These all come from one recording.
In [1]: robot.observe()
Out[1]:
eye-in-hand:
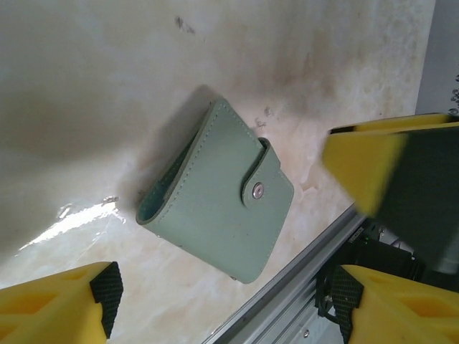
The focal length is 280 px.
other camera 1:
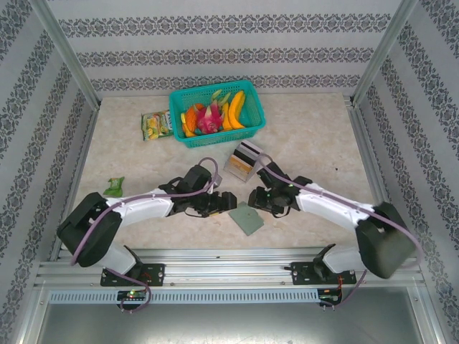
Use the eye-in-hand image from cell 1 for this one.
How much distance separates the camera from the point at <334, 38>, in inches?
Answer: 9.1 inches
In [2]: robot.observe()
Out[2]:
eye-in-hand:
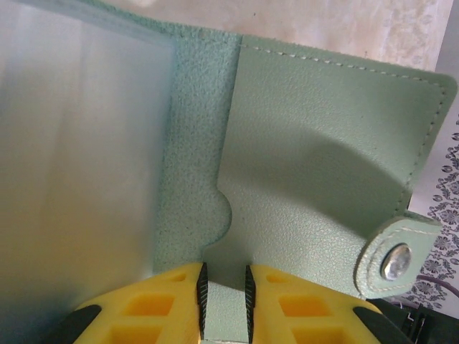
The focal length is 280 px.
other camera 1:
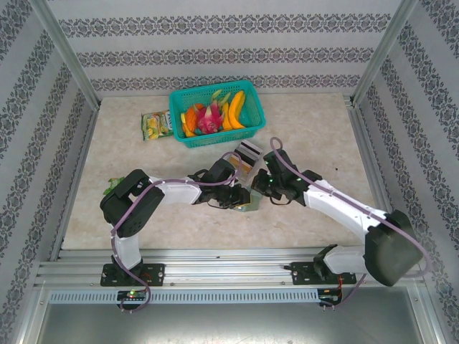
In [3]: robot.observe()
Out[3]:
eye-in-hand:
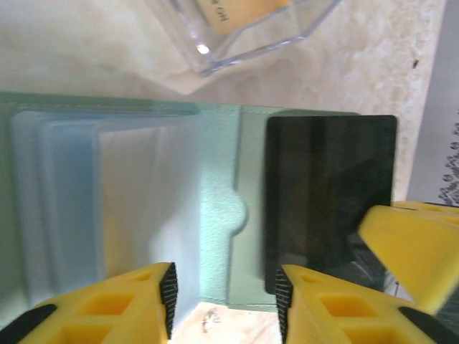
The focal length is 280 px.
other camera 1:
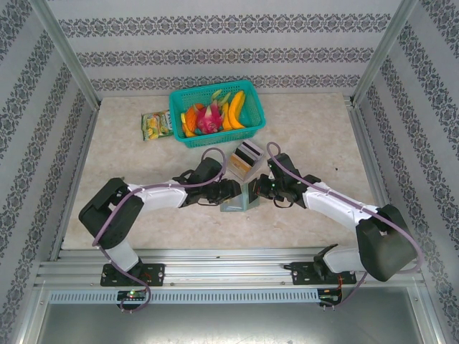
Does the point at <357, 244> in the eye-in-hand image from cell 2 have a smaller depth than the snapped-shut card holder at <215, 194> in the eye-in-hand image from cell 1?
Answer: yes
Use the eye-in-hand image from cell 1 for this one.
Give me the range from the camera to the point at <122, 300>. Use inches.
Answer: 5.5 inches
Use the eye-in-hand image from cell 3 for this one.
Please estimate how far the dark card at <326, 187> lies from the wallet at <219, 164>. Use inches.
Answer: 2.0 inches
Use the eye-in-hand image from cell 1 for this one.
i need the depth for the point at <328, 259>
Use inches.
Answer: 13.0 inches
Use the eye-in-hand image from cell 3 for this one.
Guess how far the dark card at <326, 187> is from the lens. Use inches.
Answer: 5.0 inches
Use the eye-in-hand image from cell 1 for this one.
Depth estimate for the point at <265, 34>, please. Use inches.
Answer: 6.7 inches
